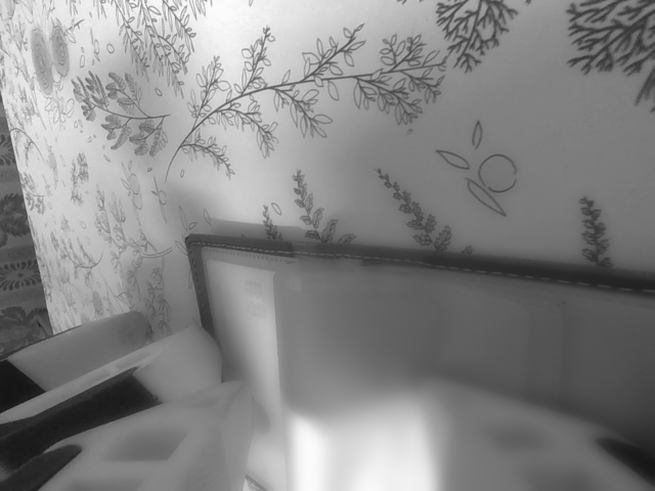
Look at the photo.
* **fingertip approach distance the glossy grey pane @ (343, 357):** 0.6 inches
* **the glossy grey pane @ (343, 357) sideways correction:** Right 0.1 inches
